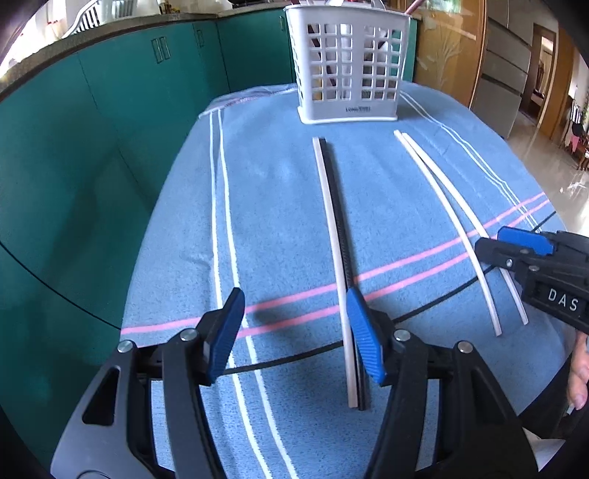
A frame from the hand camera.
What's the camera's distance to the point at column 289, row 388?
103 mm

What depth would a depth sensor at the camera report for the point at column 120, row 312?
414 mm

how much farther is the point at column 122, row 283 compared to the point at column 341, row 133
193 mm

Estimate depth: the point at column 406, row 195.
184 mm

From where this photo was taken, how far away is the point at column 337, row 406?
95 mm

Give the depth of the point at column 342, row 357 relative to the camera.
112 mm

Please estimate how far the point at column 337, row 406 lies from the point at column 342, row 357.
29 mm

